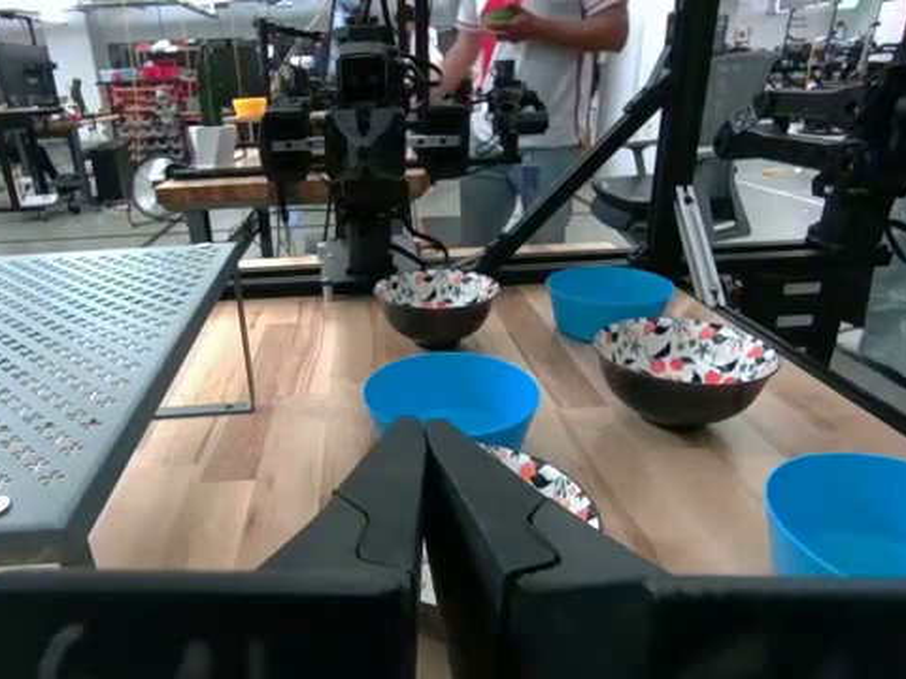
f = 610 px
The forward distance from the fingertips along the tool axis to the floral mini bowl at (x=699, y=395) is 26.4 cm.
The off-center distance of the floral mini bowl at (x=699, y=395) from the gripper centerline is 20.0 cm to the right.
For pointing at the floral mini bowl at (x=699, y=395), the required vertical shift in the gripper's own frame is down.
